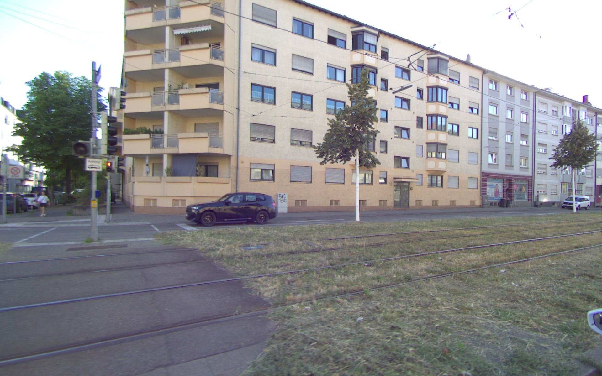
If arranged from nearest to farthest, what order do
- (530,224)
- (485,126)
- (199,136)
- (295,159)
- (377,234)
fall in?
1. (377,234)
2. (530,224)
3. (199,136)
4. (295,159)
5. (485,126)

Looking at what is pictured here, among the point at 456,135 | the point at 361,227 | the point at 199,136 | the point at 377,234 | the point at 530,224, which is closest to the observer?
the point at 377,234

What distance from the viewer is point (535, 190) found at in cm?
4354

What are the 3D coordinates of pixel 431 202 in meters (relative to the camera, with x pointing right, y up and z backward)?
(13.32, -1.20, -32.17)

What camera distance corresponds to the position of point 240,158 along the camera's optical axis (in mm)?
21774

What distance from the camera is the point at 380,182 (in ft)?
93.6

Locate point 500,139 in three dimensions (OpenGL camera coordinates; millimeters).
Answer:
(24797, 6082, -38761)

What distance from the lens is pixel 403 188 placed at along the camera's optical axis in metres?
30.1

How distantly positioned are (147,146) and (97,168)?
42.9ft

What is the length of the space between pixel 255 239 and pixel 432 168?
2705 cm

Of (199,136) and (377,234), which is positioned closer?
(377,234)

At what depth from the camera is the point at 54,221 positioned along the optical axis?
1560 cm

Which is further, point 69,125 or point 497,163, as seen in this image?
point 497,163

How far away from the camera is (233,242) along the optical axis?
8.35 m

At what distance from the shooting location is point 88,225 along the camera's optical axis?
46.3ft

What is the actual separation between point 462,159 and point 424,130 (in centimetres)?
698

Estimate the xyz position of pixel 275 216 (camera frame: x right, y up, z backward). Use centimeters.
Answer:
(-153, -141, -1711)

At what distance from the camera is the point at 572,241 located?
9185 millimetres

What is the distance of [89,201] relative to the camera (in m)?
21.0

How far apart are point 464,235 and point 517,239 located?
4.73 feet

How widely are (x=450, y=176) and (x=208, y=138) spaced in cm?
2616

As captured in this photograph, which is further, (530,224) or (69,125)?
(69,125)

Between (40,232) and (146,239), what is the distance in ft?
17.2
